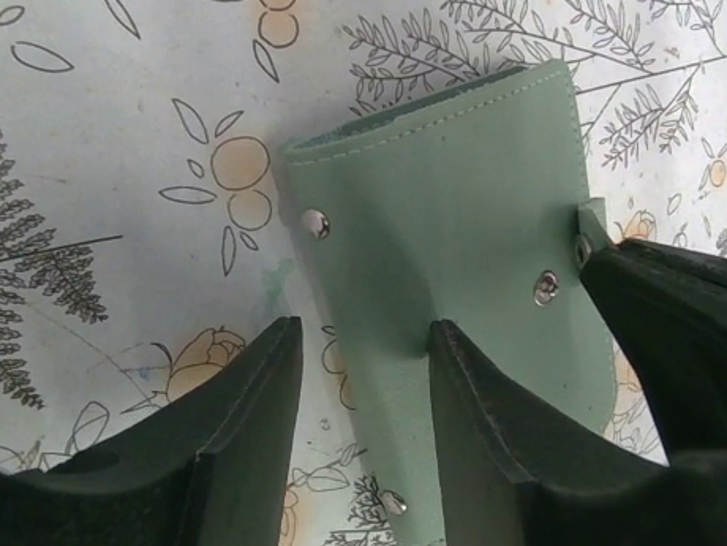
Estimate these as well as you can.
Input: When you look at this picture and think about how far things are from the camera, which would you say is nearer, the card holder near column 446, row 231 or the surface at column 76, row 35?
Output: The surface at column 76, row 35
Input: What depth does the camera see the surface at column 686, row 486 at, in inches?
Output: 1.5 in
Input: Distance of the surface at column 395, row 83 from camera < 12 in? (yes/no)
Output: Yes
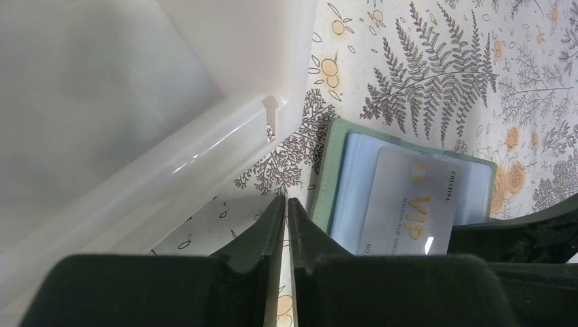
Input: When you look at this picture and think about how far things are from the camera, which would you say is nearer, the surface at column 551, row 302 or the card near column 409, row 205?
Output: The surface at column 551, row 302
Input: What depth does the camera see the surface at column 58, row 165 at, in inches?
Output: 4.2 in
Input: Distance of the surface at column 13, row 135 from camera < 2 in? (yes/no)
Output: No
